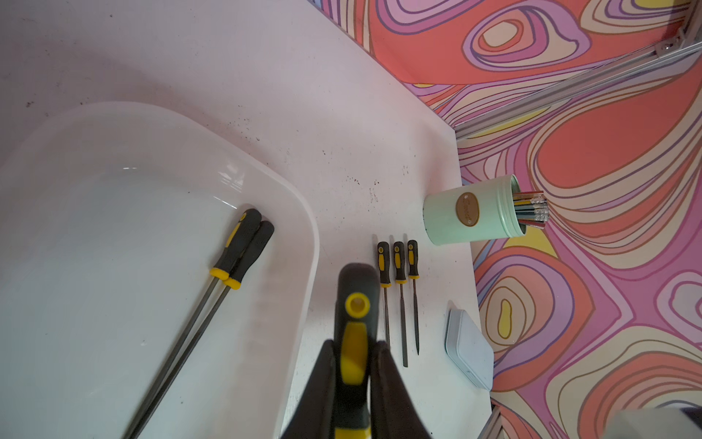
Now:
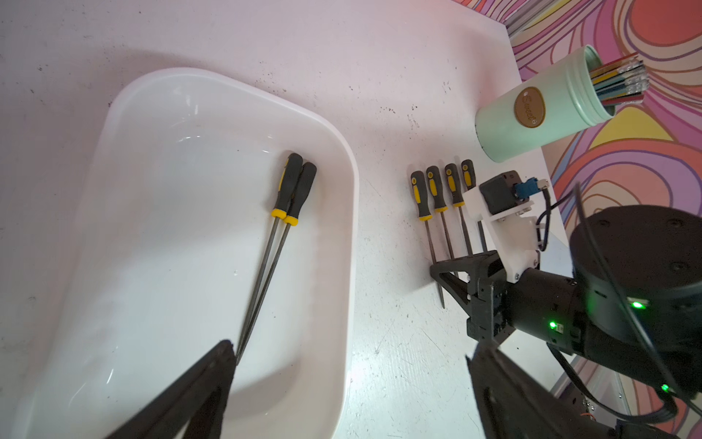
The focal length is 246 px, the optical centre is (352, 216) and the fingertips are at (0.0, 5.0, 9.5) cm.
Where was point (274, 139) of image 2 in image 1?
[235, 190]
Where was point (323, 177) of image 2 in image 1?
[279, 239]
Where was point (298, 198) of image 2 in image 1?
[246, 258]
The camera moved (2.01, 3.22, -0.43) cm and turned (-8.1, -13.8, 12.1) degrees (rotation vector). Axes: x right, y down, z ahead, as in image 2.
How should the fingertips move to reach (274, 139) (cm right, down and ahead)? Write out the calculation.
Match in image 1: (235, 190)
Lens distortion: small, but non-square pixels can throw off triangulation
Estimated depth ~ 23.2 cm
Right of the camera ~ -7.4 cm
Down from the camera ~ -6.8 cm
Offset = (right, down, depth) - fingertips = (-7.4, -6.8, 23.2) - (0.0, 5.0, 9.5) = (-7.4, -11.8, 13.7) cm
Between the fingers? no
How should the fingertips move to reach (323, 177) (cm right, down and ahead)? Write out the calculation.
Match in image 1: (279, 239)
Lens distortion: small, but non-square pixels can throw off triangulation
Estimated depth ~ 25.7 cm
Right of the camera ~ -3.0 cm
Down from the camera ~ -3.8 cm
Offset = (right, down, depth) - fingertips = (-3.0, -3.8, 25.7) - (0.0, 5.0, 9.5) = (-3.0, -8.8, 16.2) cm
Between the fingers? no
